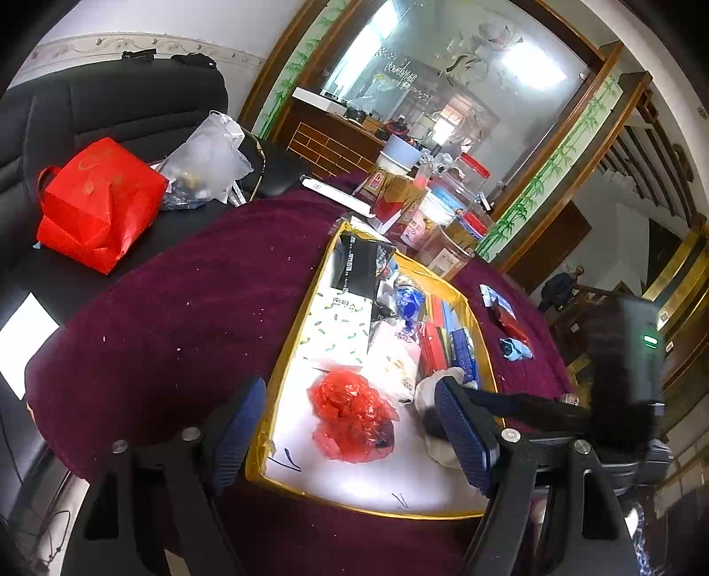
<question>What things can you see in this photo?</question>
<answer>Sofa, bags, cloth-covered table, shallow box of items, jars, large glass panel, gripper</answer>
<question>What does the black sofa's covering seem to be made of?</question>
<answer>It looks like leather or imitation leather.</answer>
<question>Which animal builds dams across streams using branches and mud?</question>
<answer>A beaver</answer>
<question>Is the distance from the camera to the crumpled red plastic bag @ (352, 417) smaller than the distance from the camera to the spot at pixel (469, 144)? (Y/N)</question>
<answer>Y</answer>
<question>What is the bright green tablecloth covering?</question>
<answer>The cloth is actually dark purple or maroon, and it covers the table.</answer>
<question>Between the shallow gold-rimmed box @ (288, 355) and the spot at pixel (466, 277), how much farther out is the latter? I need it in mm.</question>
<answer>426</answer>
